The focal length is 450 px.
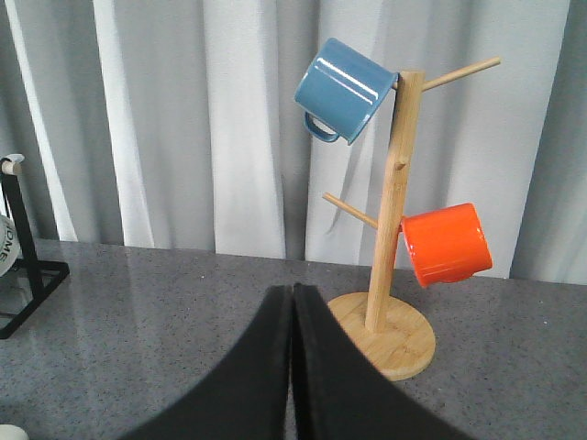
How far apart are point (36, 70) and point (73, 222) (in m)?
0.216

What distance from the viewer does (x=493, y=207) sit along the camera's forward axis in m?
0.568

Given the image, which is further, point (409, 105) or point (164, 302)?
point (164, 302)

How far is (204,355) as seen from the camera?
18.67 inches

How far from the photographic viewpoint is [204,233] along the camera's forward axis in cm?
67.7

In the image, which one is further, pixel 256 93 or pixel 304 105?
pixel 256 93

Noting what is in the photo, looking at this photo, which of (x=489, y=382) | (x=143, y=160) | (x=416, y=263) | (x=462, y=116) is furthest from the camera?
(x=143, y=160)

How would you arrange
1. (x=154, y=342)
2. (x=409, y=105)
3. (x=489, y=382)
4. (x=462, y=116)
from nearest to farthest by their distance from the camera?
(x=409, y=105) < (x=489, y=382) < (x=154, y=342) < (x=462, y=116)

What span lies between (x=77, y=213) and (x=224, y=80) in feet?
1.000

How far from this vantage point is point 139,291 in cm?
56.9

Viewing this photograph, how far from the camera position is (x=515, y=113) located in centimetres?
51.2

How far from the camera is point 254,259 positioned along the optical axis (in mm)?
642

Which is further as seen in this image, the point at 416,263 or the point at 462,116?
the point at 462,116

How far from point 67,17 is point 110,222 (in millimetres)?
287

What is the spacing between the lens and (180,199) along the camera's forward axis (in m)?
0.659

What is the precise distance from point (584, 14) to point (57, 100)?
2.066ft

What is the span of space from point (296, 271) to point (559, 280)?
1.160 ft

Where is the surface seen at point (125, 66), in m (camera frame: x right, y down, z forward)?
(-0.199, -0.173, 0.550)

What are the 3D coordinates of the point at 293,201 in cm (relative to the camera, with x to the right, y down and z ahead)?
(0.4, -1.2, 63.8)

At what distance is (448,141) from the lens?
567mm

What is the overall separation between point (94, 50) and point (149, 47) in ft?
0.264

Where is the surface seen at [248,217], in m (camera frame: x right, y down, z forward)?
(-0.059, 0.011, 0.631)

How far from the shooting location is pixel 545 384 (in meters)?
0.451
